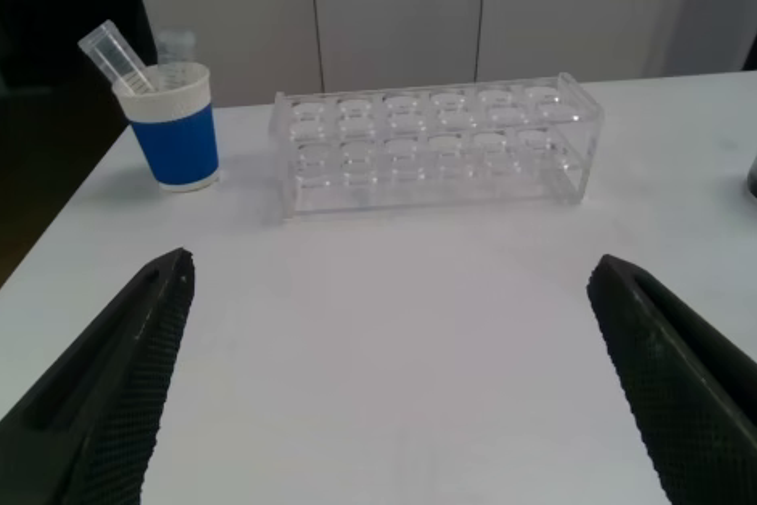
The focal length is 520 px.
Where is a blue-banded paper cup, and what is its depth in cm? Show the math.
Position in the image: (167, 113)
Edges: (164, 91), (191, 190)
Span in the image = sqrt((191 - 164)**2 + (190 - 91)**2) = 103 px
Real span ~ 8.8 cm
Distance = focal length * real span / span in the image = 520 * 8.8 / 103 = 44.4 cm
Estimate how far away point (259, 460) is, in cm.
25.3
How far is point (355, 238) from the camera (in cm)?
38.9
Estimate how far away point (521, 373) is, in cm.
28.2
